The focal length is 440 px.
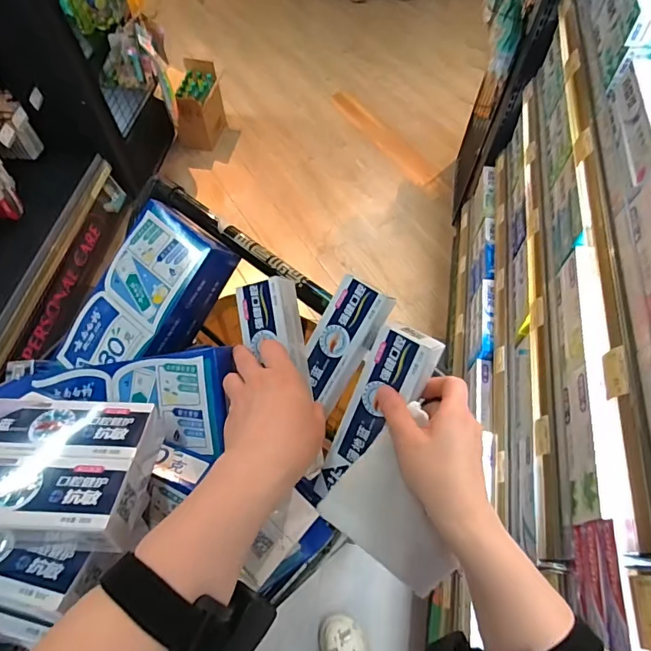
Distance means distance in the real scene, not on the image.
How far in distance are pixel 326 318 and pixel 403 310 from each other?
1.414 metres

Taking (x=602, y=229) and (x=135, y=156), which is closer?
(x=602, y=229)

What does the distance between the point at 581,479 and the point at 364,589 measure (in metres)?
0.924

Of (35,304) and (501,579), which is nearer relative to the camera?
(501,579)

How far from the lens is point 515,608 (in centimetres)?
28.6

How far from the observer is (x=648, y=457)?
0.502 meters

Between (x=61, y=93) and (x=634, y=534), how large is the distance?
85.64 inches

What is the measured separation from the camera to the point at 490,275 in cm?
129.2

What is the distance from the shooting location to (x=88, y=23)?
1695 millimetres

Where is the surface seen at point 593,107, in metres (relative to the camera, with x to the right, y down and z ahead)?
(0.500, -0.407, 0.818)

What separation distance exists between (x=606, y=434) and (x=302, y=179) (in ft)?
6.527

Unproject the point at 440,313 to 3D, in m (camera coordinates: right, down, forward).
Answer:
(0.463, -0.048, 1.766)

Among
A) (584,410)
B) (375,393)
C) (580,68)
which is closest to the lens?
(375,393)

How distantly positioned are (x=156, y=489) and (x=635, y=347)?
576mm

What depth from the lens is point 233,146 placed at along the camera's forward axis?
241.4 centimetres

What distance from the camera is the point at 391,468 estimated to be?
37.9 cm

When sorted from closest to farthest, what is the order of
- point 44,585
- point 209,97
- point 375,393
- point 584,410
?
1. point 44,585
2. point 375,393
3. point 584,410
4. point 209,97

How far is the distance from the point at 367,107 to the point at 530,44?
4.774 feet

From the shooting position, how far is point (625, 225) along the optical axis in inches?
24.84

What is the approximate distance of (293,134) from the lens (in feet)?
8.215

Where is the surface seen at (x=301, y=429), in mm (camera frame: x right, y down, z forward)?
(-17, 74, 312)

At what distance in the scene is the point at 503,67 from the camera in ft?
4.503

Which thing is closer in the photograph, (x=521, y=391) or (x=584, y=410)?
(x=584, y=410)
